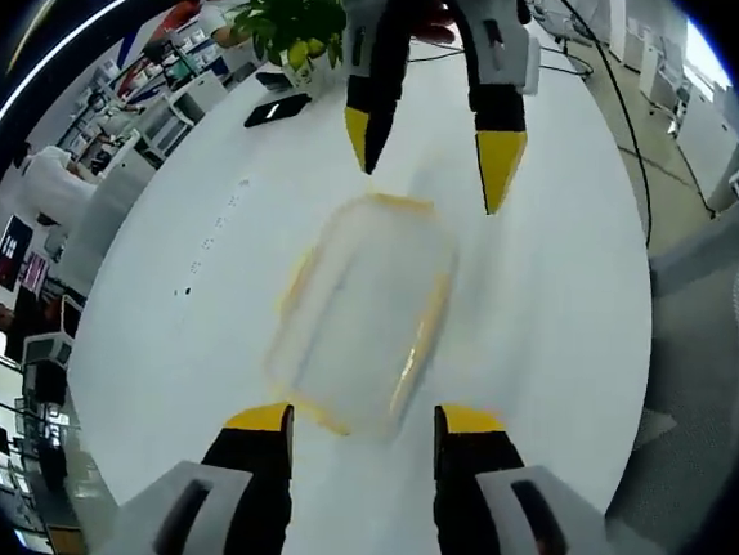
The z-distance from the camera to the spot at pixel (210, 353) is 0.28 m.
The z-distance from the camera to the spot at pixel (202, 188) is 0.46 m.
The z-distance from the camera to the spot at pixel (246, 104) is 0.63 m.
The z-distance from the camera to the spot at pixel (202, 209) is 0.42 m.
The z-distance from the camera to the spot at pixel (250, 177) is 0.41 m.
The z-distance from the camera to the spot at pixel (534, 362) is 0.19 m.
